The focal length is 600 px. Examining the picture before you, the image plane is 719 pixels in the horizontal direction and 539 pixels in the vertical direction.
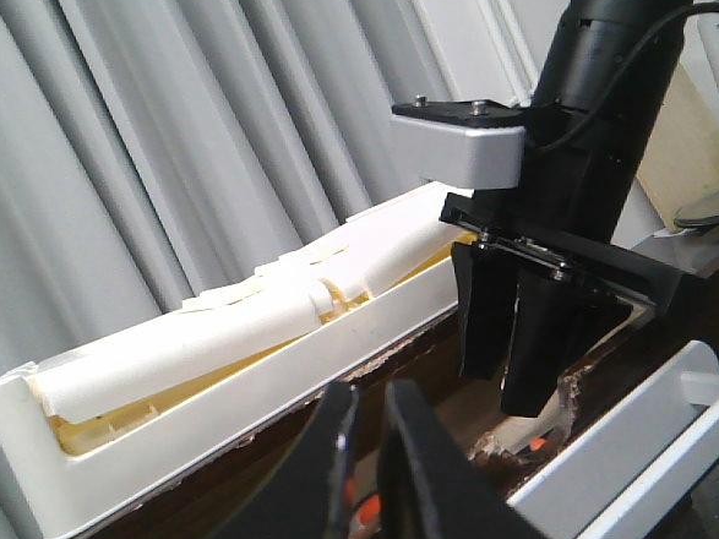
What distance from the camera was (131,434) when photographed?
0.904 ft

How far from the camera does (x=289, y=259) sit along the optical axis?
47.4 cm

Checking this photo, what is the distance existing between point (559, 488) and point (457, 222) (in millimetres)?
140

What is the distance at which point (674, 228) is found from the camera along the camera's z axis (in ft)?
4.147

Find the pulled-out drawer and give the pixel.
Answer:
(418, 374)

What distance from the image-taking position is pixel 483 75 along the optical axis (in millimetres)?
1174

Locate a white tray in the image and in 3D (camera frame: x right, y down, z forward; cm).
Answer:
(223, 412), at (-6.6, 6.9, 29.6)

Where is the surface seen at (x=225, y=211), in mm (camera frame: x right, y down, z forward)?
(-194, -85, 878)

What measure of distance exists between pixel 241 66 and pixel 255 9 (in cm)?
10.6

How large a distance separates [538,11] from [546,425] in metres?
1.224

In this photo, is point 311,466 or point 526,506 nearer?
point 311,466

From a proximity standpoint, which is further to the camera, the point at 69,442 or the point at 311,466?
the point at 69,442

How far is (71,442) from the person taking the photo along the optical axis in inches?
10.64

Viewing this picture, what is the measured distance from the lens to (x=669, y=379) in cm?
26.2

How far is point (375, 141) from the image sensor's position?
1037 mm

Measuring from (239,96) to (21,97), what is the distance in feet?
0.950

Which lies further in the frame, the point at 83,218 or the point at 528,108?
the point at 83,218

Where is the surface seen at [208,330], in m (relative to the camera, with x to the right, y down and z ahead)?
(-0.075, 0.030, 0.302)

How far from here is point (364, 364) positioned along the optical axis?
32.9cm
